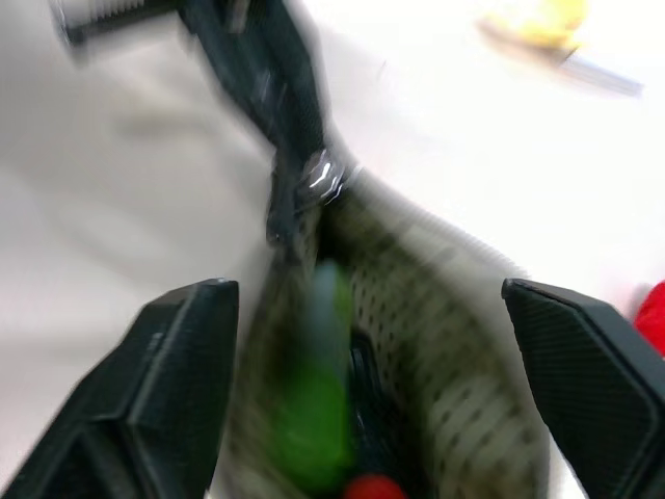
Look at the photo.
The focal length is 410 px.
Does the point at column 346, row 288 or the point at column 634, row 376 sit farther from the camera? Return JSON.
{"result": "point at column 346, row 288"}
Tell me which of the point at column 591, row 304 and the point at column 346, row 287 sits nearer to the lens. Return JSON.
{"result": "point at column 591, row 304"}
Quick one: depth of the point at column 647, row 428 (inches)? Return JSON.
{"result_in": 2.3}
